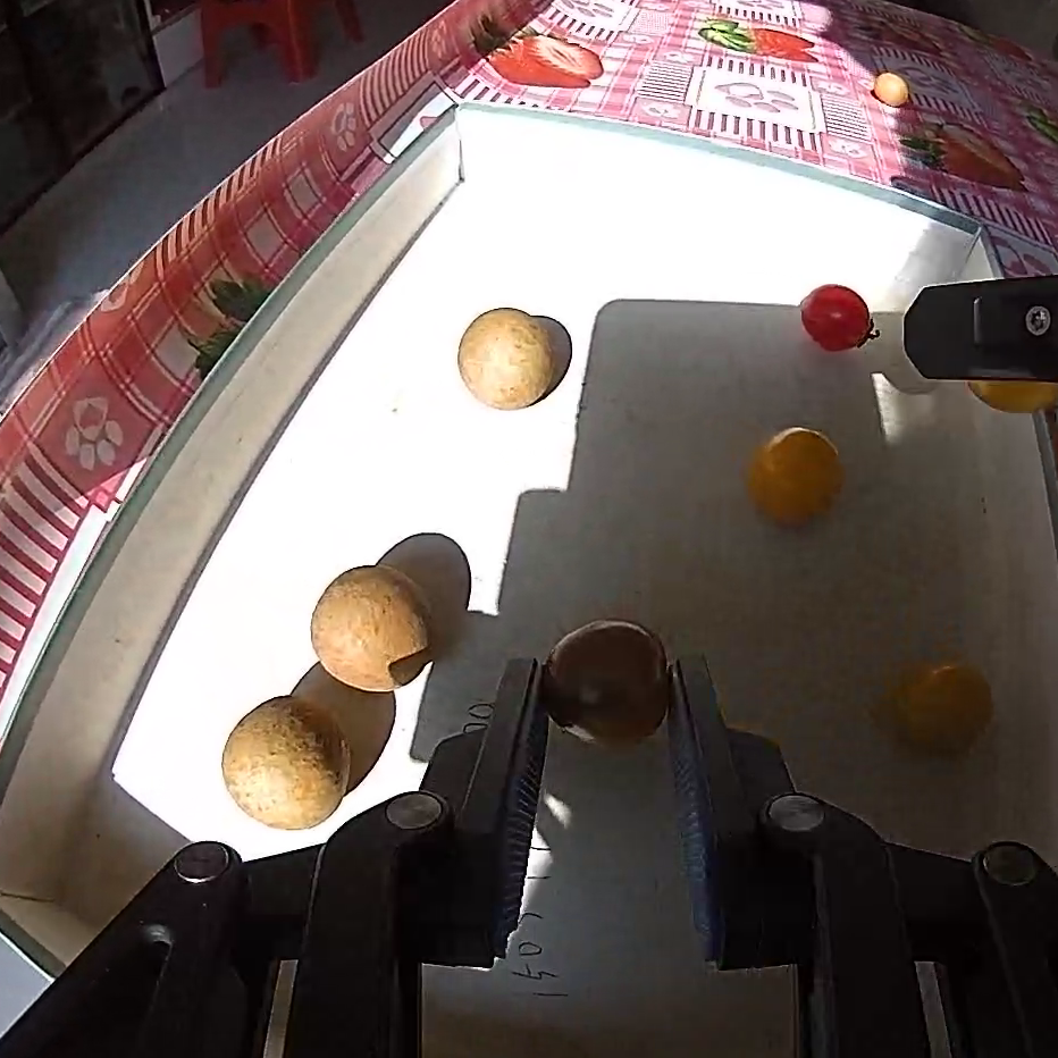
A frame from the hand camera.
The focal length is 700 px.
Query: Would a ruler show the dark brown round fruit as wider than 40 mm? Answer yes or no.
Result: No.
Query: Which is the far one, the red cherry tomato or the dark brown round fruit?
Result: red cherry tomato
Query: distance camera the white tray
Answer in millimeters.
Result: 231
